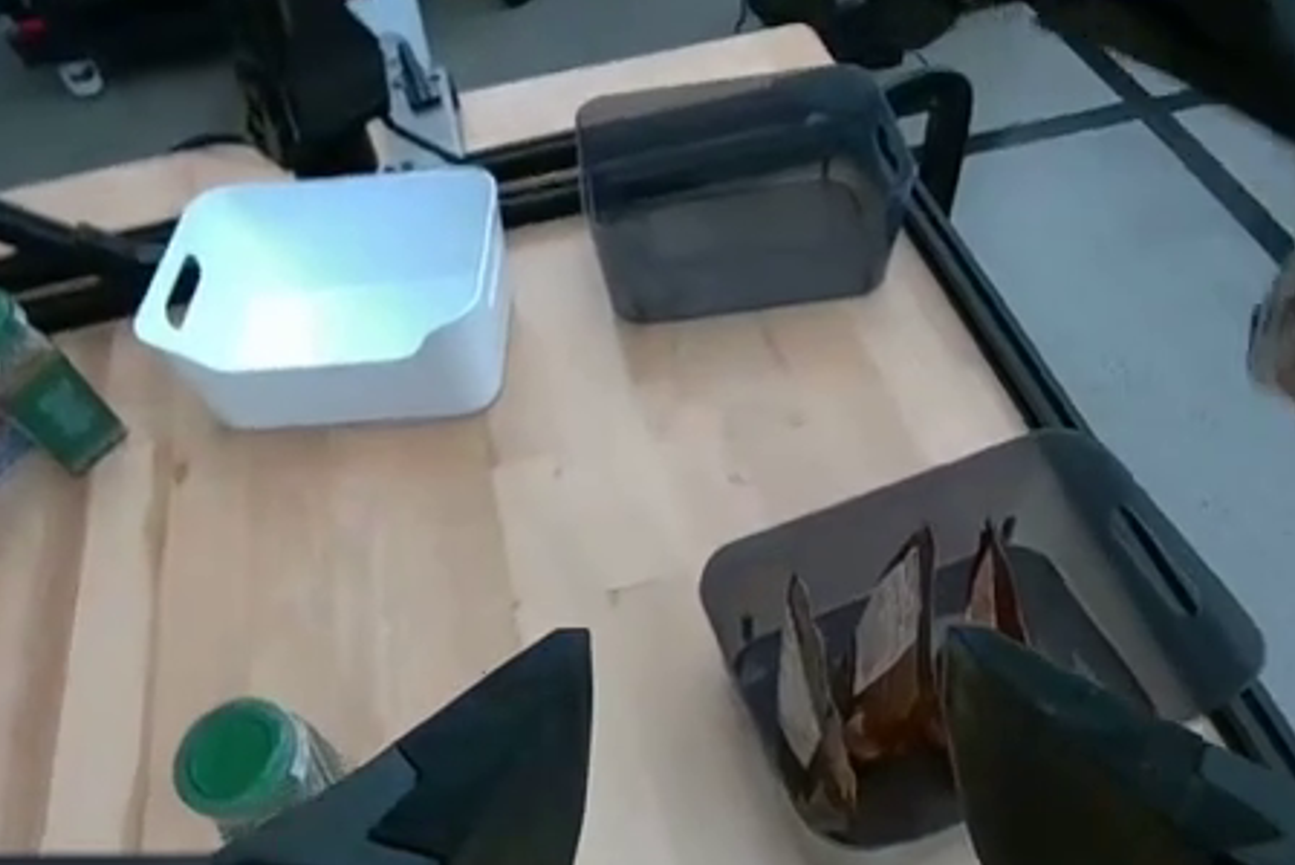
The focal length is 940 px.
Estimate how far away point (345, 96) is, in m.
0.555
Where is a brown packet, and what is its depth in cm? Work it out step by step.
Pixel: (833, 805)
Opposite edges: (784, 609), (837, 829)
Apparent size = √((837 − 784)² + (829 − 609)²) = 226 px
Real size ≈ 8.3 cm
Depth = focal length × real size / apparent size = 940 × 8.3 / 226 = 34.5 cm
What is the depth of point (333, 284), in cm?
63.6
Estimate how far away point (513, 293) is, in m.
0.625
